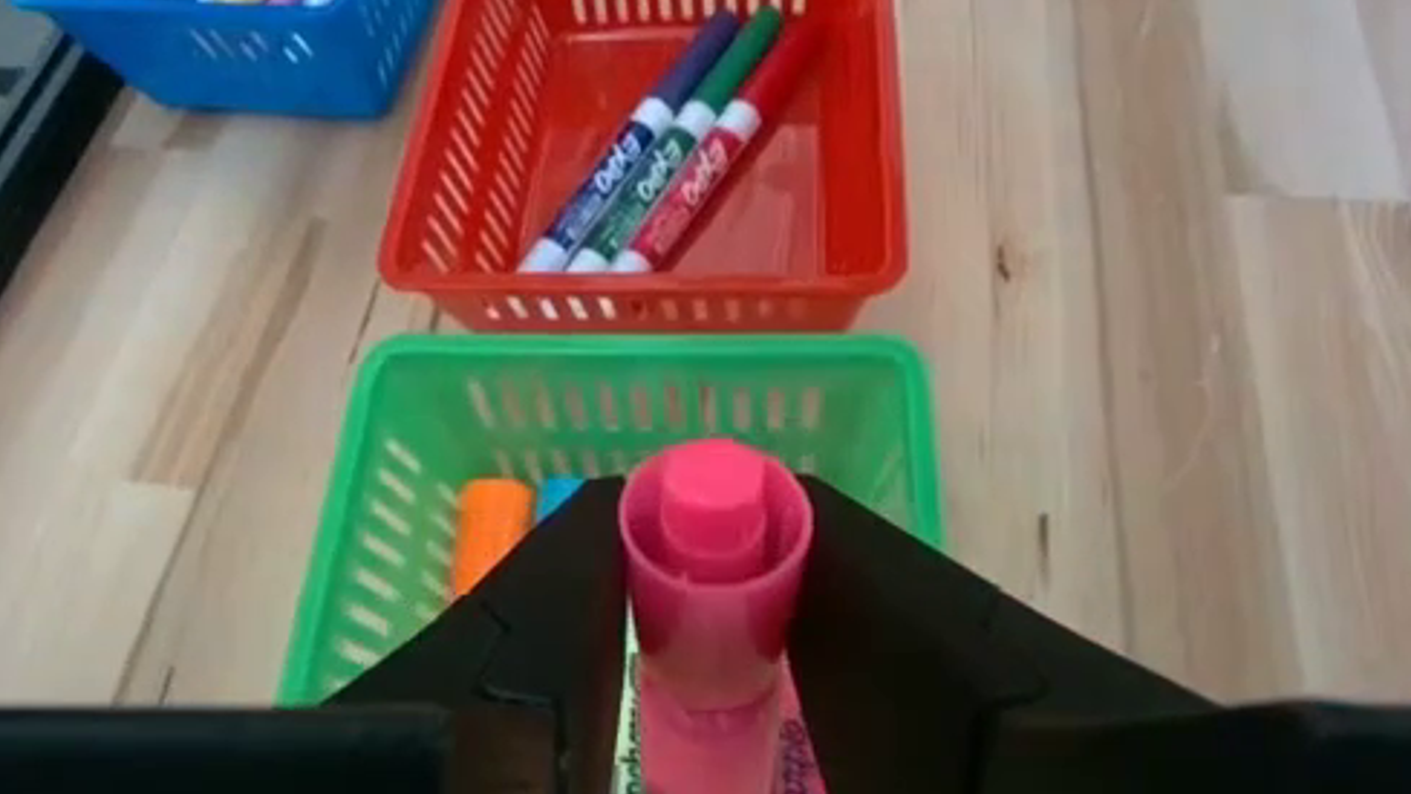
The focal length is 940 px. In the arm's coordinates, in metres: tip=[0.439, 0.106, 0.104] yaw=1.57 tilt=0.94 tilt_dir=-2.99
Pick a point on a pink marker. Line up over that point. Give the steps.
Pink marker: pixel (711, 558)
Where the gripper would land: (709, 524)
Error right in the image ~ 0.002 m
Error up in the image ~ -0.011 m
Image right, in the arm's axes = (cos(yaw), sin(yaw)) = (cos(1.57), sin(1.57)) = (0.001, 1.000)
Image up, in the arm's axes = (-sin(yaw), cos(yaw)) = (-1.000, 0.001)
Move = error right * image right + error up * image up = 0.002 * (0.001, 1.000) + (-0.011) * (-1.000, 0.001) = (0.011, 0.002) m
Goal = tip + move = (0.439, 0.106) + (0.011, 0.002) = (0.450, 0.108) m
Distance to move = sqrt(0.011**2 + 0.002**2) = 0.011 m
Already lined up (within 0.02 m)? 0.011 < 0.02, so yes
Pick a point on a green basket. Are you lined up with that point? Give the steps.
Green basket: pixel (419, 451)
Where the gripper would land: (709, 524)
Error right in the image ~ -0.069 m
Error up in the image ~ 0.050 m
Image right, in the arm's axes = (cos(yaw), sin(yaw)) = (cos(1.57), sin(1.57)) = (0.001, 1.000)
Image up, in the arm's axes = (-sin(yaw), cos(yaw)) = (-1.000, 0.001)
Move = error right * image right + error up * image up = -0.069 * (0.001, 1.000) + 0.050 * (-1.000, 0.001) = (-0.050, -0.069) m
Goal = tip + move = (0.439, 0.106) + (-0.050, -0.069) = (0.389, 0.037) m
Distance to move = sqrt((-0.050)**2 + (-0.069)**2) = 0.085 m
Lined up (within 0.02 m)? 0.085 >= 0.02, so no
